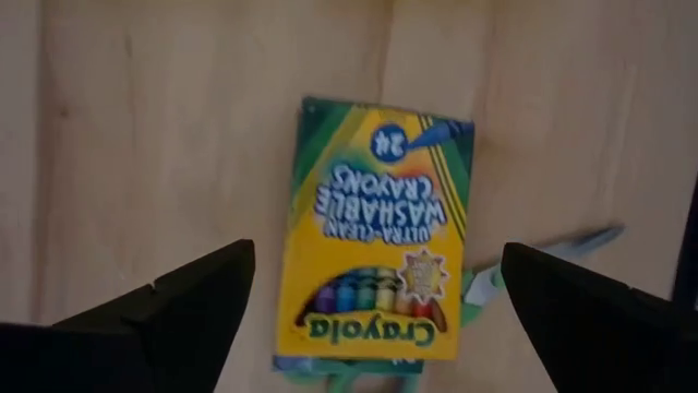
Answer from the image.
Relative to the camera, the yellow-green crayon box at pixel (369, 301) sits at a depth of 15 centimetres.
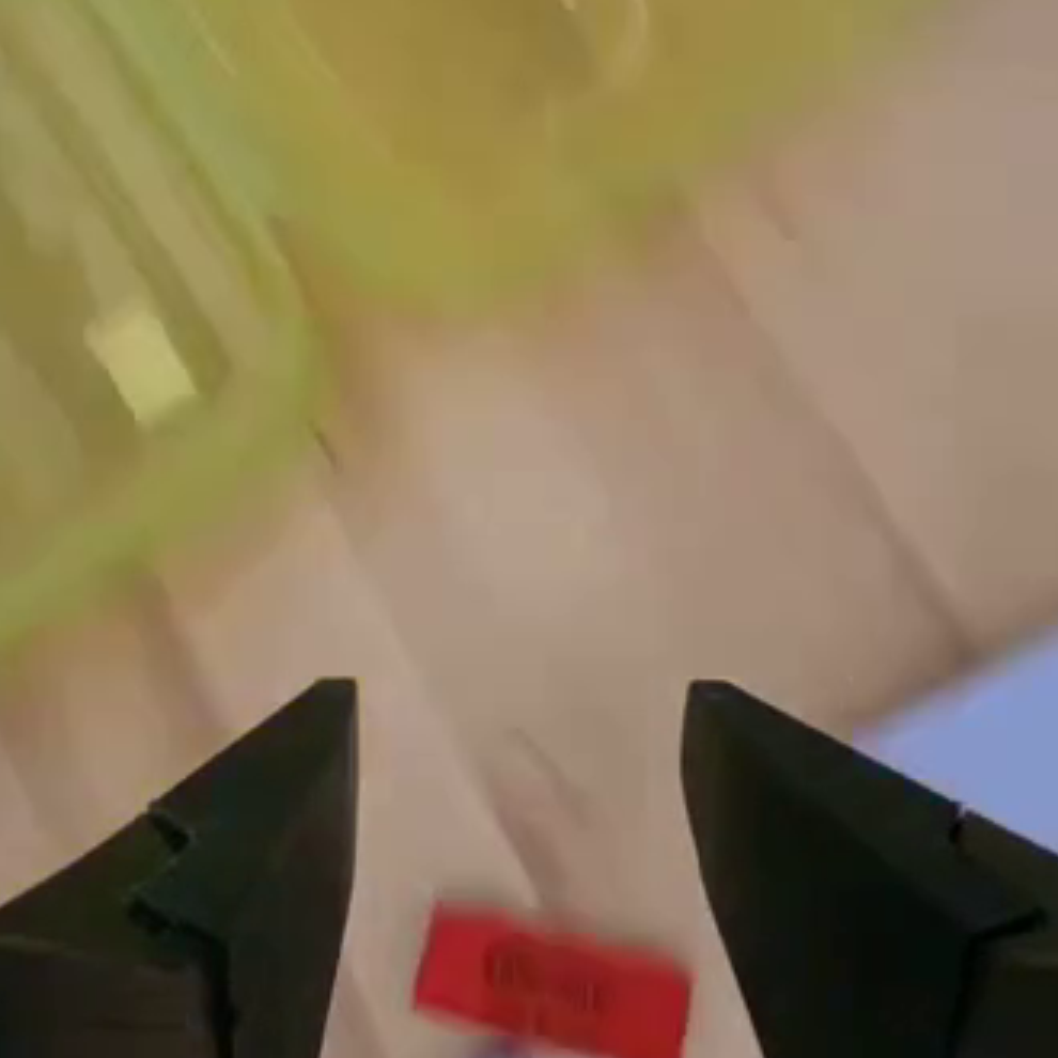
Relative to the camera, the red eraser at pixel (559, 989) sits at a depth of 19 centimetres.
